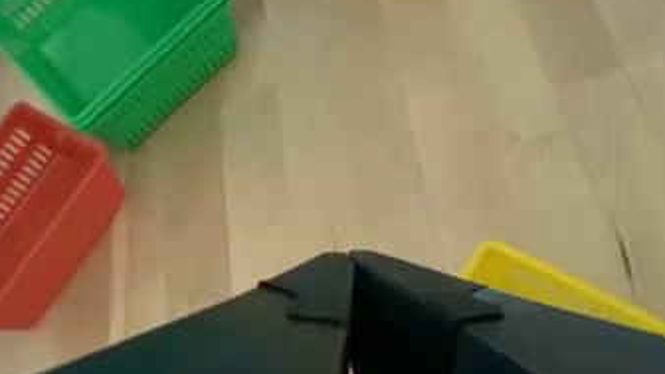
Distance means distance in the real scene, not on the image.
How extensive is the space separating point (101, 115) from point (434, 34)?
0.833 ft

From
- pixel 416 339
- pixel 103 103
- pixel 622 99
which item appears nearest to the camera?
pixel 416 339

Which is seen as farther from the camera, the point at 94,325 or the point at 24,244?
the point at 24,244

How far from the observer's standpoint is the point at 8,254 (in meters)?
0.50

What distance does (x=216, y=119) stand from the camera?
50.4cm

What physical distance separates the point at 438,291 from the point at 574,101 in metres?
0.38

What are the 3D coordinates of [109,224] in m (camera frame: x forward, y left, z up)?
(0.485, 0.172, -0.029)

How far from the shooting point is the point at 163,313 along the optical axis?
43.8 centimetres

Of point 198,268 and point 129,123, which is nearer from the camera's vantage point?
point 198,268

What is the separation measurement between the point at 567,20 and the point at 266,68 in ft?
0.74

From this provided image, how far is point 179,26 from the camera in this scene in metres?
0.47

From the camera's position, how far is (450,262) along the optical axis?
39.9 centimetres

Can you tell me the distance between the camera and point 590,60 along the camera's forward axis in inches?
17.21

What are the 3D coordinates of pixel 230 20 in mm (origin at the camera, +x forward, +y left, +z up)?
(501, 81, 131)

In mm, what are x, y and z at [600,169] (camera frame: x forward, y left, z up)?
(401, -162, 11)

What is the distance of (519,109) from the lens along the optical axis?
0.43m

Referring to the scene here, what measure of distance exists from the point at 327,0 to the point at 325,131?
0.13m

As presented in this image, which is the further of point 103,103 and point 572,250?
point 103,103

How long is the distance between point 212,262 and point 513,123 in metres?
0.22

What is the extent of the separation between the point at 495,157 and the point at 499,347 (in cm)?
37.2

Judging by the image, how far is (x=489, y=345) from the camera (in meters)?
0.07

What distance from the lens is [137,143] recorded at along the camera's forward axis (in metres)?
0.51

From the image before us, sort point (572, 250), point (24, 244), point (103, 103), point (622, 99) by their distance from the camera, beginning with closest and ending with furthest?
point (572, 250), point (622, 99), point (103, 103), point (24, 244)
